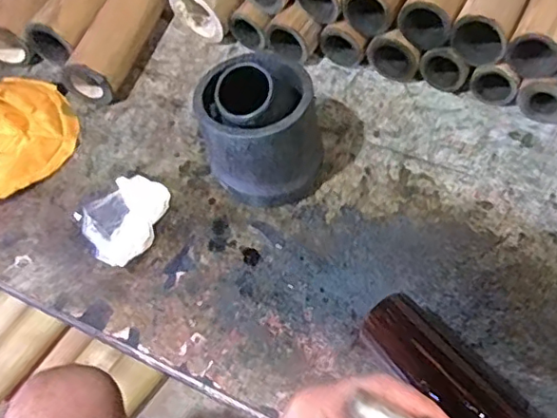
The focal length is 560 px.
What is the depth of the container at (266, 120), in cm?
52.2
